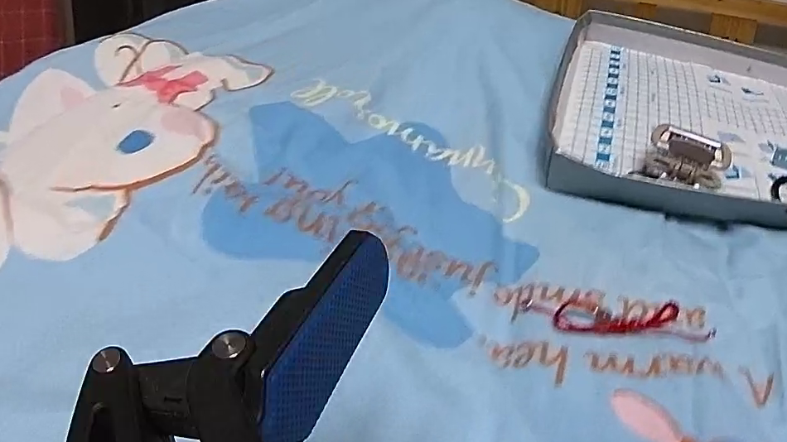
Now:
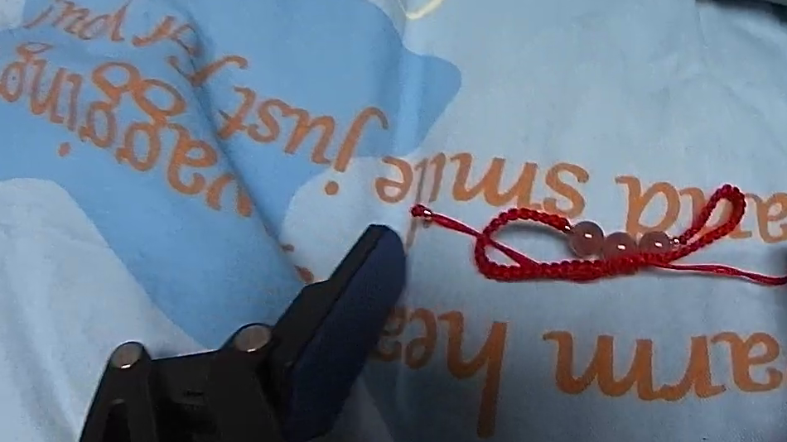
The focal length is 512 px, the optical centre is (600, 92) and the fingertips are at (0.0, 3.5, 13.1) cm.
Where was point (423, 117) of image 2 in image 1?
[518, 268]
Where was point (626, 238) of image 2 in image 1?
[622, 319]
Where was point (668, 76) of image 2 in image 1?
[645, 257]
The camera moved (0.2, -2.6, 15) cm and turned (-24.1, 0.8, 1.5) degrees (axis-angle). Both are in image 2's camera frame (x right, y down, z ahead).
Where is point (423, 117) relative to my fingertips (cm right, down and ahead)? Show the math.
Match in image 1: (518, 268)
Lens distortion: small
Without the rotation = (518, 268) rotated by (24.1, -0.8, -1.5) degrees = (517, 48)
Parallax in x = 517 - 423 = 94 px
Pixels from centre = 517 - 600 = -83 px
Depth = (focal length * move right - pixels from centre * move ahead) / parallax = (512 * 0.2 - (-83) * 15) / 94 = (102.4 - (-1245)) / 94 = 1347.4 / 94 = 14.3 cm
Right of the camera ≈ -5.2 cm
Down from the camera ≈ 0.8 cm
From the fingertips = (right, down, depth) - fingertips = (-5.2, 0.8, 14.3) - (0.0, 3.5, 13.1) = (-5.2, -2.7, 1.2) cm
Between the fingers? no
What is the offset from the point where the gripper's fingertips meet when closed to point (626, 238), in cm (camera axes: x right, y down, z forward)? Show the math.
Match in image 1: (622, 319)
Lens distortion: too large to triangulate
Depth ≈ 11.4 cm
Right of the camera ≈ 0.6 cm
Down from the camera ≈ 3.4 cm
From the fingertips = (right, down, depth) - fingertips = (0.6, 3.4, 11.4) - (0.0, 3.5, 13.1) = (0.6, -0.1, -1.7) cm
Between the fingers? yes
